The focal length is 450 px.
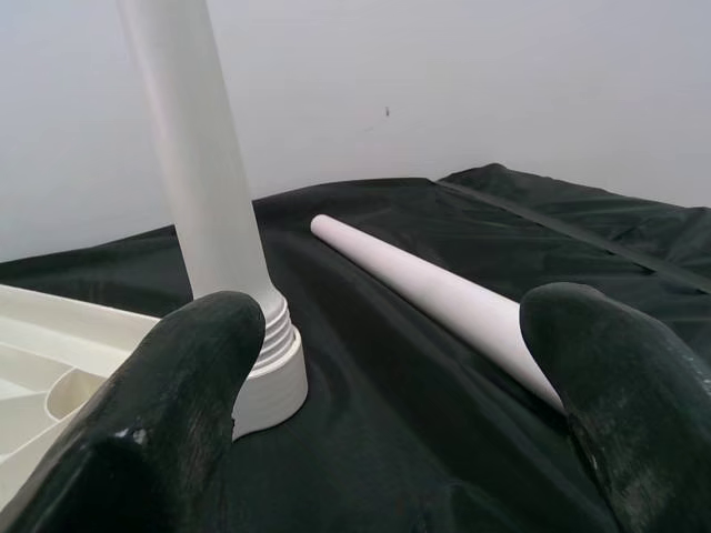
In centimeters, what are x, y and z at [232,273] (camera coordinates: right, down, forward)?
(-6.3, 0.7, 23.0)

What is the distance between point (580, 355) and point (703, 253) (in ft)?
1.267

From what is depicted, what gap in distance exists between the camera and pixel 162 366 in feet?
0.220

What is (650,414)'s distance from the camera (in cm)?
6.4

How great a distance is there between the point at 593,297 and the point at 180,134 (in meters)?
0.186

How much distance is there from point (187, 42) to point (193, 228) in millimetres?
83

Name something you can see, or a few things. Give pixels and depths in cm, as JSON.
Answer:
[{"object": "loose leg", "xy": [444, 301], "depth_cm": 30.0}, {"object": "upright leg", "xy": [194, 167], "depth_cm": 21.0}]

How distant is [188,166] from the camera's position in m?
0.210

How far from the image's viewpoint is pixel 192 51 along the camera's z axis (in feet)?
0.648

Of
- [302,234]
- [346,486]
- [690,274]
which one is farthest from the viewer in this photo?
[302,234]

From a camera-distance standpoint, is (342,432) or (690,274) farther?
(690,274)

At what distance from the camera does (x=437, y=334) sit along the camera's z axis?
30.0cm

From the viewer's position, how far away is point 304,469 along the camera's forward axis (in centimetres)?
23.3

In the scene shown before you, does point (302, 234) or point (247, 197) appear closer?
point (247, 197)

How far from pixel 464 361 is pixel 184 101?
0.679 feet

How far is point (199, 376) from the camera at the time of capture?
70 mm

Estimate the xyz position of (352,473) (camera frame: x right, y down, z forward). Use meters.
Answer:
(-0.002, 0.107, 0.225)

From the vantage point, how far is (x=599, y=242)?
1.379 feet
